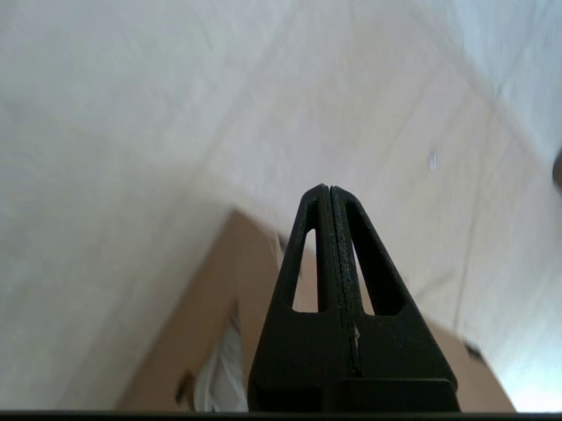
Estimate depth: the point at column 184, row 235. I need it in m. 0.431
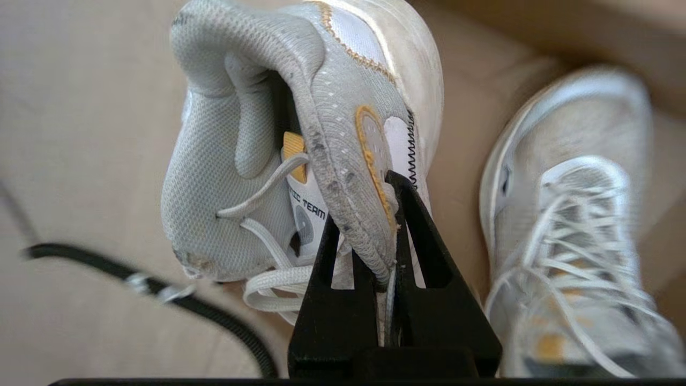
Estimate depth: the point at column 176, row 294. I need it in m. 0.482
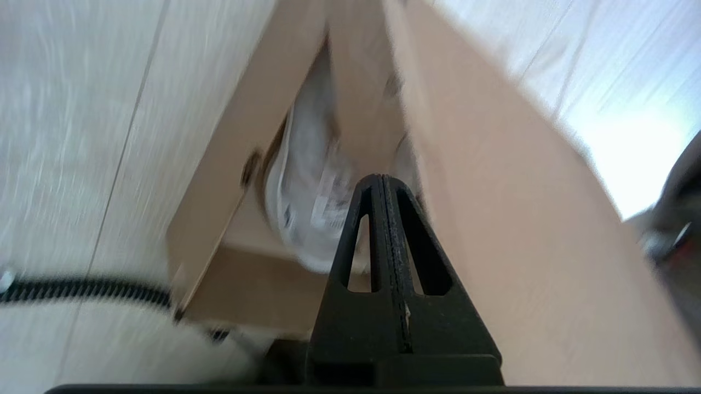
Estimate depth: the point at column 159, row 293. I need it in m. 0.425
